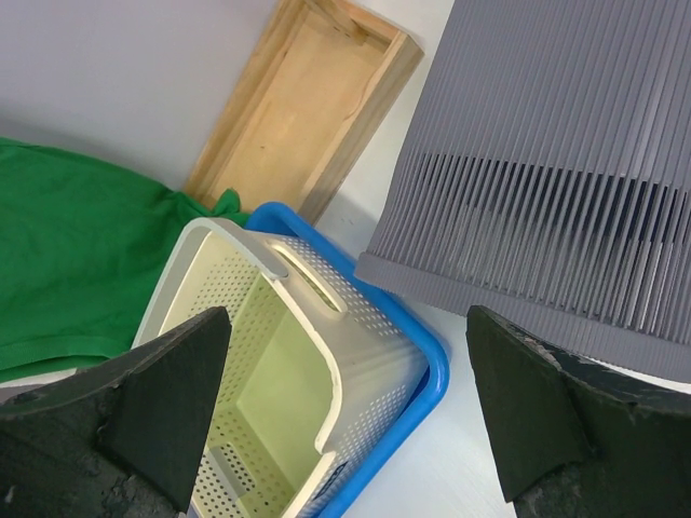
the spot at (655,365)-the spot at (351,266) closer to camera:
The spot at (655,365)
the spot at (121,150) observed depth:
61.5 cm
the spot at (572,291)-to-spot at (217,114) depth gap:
43.0 cm
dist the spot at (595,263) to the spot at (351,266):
25.1 cm
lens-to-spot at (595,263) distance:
24.7 cm
